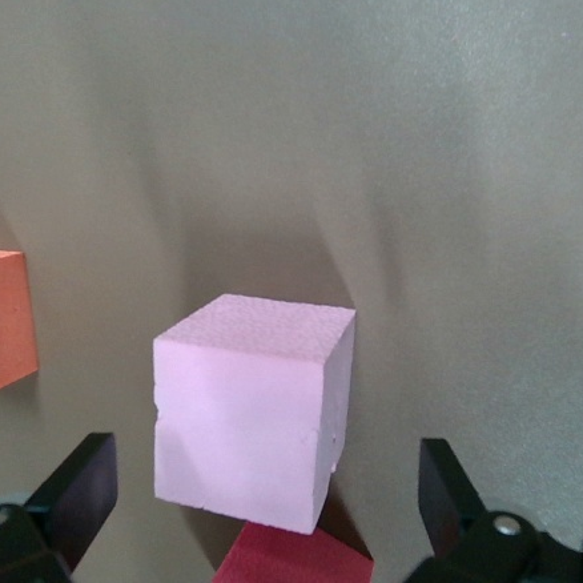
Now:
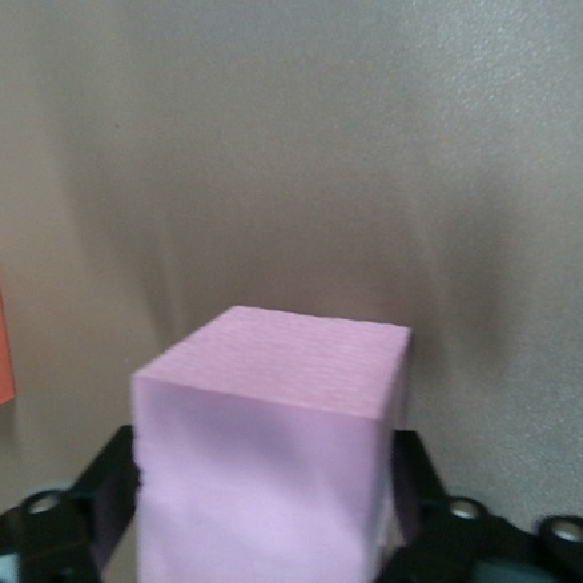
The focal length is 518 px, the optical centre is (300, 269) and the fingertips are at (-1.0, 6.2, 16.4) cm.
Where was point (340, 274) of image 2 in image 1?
[304, 270]
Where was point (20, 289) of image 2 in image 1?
[45, 281]
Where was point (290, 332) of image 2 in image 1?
[266, 312]
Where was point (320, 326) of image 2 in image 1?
[289, 308]
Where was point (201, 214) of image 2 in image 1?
[196, 223]
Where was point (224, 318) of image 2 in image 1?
[216, 302]
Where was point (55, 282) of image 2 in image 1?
[75, 275]
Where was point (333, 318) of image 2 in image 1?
[299, 303]
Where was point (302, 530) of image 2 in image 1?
[269, 445]
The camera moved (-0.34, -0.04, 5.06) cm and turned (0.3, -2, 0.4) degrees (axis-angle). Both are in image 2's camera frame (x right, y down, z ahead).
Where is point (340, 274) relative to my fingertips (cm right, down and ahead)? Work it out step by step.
In image 1: (304, 270)
Lens distortion: small
Without the rotation = (304, 270) rotated by (-0.3, 2, -0.4) degrees = (322, 273)
Parallax in x = 322 - 340 = -18 px
Pixels from centre = 322 - 300 = 22 px
Depth = (focal length · move right - pixels from centre · move ahead) / parallax = (518 · (-0.34) - 22 · 5.06) / (-18) = (-176.12 - 111.32) / (-18) = -287.44 / (-18) = 16.0 cm
Right of the camera = (x - centre x) · depth / focal length = (340 - 300) · 16.0 / 518 = 1.2 cm
Down from the camera = (y - centre y) · depth / focal length = (274 - 269) · 16.0 / 518 = 0.2 cm
From the fingertips = (right, down, depth) - fingertips = (1.2, 0.2, 16.0) - (-1.0, 6.2, 16.4) = (2.2, -6.0, -0.4) cm
Would the fingertips close on that exact spot? no
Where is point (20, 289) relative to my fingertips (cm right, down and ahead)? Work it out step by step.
In image 1: (45, 281)
Lens distortion: small
Without the rotation = (45, 281) rotated by (-0.3, 2, -0.4) degrees = (67, 285)
Parallax in x = 67 - 20 = 47 px
Pixels from centre = 67 - 300 = -233 px
Depth = (focal length · move right - pixels from centre · move ahead) / parallax = (518 · (-0.34) - (-233) · 5.06) / 47 = (-176.12 - (-1178.98)) / 47 = 1002.86 / 47 = 21.3 cm
Right of the camera = (x - centre x) · depth / focal length = (20 - 300) · 21.3 / 518 = -11.5 cm
Down from the camera = (y - centre y) · depth / focal length = (289 - 269) · 21.3 / 518 = 0.8 cm
From the fingertips = (right, down, depth) - fingertips = (-11.5, 0.8, 21.3) - (-1.0, 6.2, 16.4) = (-10.5, -5.4, 4.9) cm
Would the fingertips close on that exact spot? no
